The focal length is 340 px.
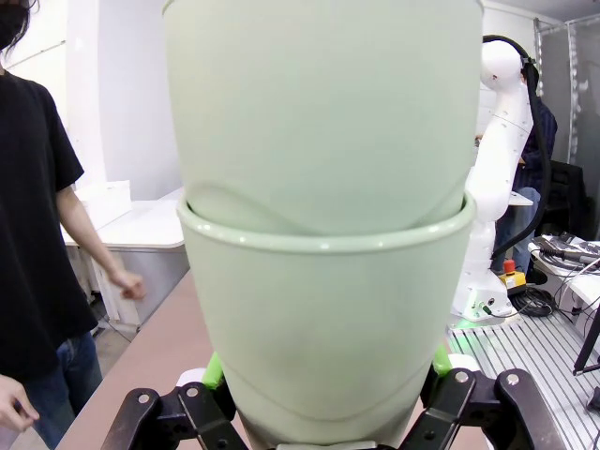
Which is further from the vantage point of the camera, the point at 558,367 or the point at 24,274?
the point at 558,367

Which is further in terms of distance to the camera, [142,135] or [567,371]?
[142,135]

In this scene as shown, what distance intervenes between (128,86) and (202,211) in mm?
2309

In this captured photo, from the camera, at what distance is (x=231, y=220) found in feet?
0.217

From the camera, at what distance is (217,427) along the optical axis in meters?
0.079

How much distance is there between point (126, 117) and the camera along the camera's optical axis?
186.8 centimetres

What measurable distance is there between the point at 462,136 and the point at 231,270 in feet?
0.180

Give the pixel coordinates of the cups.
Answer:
(324, 230)

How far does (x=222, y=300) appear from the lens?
74 millimetres

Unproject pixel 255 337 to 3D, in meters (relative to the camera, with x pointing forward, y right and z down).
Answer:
(0.074, -0.011, 0.024)

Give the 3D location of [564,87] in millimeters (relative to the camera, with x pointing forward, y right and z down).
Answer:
(2545, 2729, -1504)

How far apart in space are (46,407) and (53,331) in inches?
7.27

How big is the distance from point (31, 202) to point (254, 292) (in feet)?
2.310

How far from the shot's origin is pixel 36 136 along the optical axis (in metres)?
0.537

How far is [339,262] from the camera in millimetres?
61

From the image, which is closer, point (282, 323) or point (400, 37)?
point (400, 37)

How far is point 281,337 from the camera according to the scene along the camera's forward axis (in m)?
0.071

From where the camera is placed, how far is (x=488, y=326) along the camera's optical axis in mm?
804
